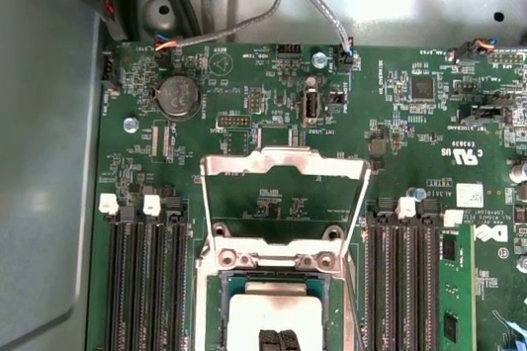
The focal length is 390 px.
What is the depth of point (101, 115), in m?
0.199
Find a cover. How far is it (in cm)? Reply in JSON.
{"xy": [231, 165], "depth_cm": 14.0}
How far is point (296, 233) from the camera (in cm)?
19.1
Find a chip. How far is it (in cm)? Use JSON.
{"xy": [274, 312], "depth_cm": 17.9}
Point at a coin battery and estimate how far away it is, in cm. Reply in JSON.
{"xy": [178, 94], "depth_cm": 19.2}
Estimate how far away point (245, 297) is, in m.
0.180
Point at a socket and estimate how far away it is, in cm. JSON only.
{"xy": [270, 282], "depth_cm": 18.4}
